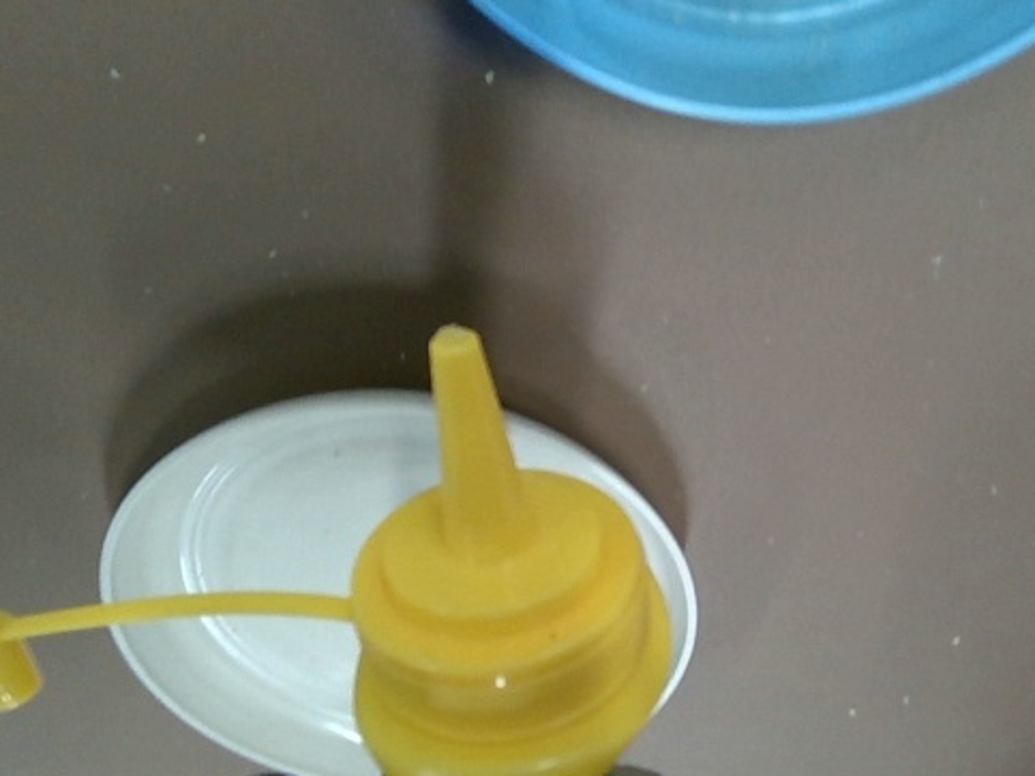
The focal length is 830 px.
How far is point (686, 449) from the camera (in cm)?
27.7
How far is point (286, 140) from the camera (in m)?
0.211
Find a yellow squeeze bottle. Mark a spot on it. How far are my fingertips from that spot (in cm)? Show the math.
Where the fingertips would meet: at (550, 734), depth ≈ 16.4 cm
Yellow squeeze bottle: at (506, 594), depth ≈ 10.2 cm
Forward = object depth − fingertip depth = 10.2 − 16.4 = -6.2 cm
Right of the fingertips ≈ -0.1 cm
Down from the fingertips ≈ -4.0 cm
Straight-line distance = √(forward² + right² + down²) = √((-6.2)² + (-0.1)² + (-4.0)²) = 7.4 cm
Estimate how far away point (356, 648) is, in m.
0.316
